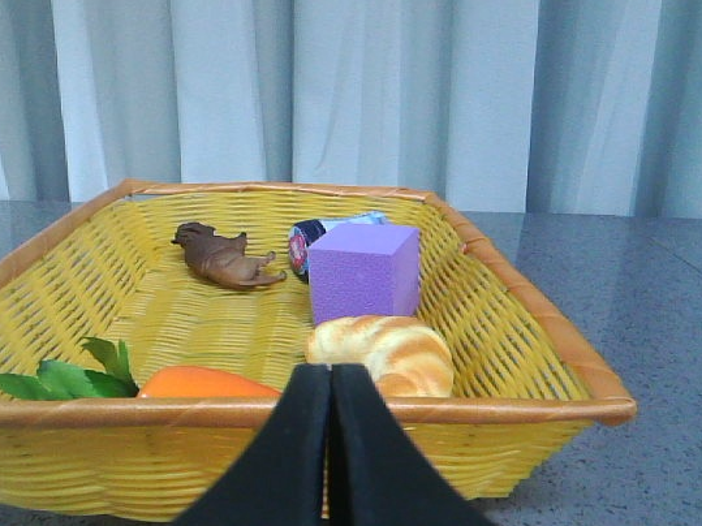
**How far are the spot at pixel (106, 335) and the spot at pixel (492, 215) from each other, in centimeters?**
Roughly 45.8 cm.

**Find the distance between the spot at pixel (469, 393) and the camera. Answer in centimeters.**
Its depth is about 33.8 cm.

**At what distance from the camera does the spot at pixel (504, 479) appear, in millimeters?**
The camera is 256 mm from the spot at pixel (504, 479).

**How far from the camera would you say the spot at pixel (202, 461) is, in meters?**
I'd estimate 0.224 m.

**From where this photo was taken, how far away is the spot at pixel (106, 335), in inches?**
15.7 in or so.

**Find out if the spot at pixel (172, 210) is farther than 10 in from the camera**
Yes

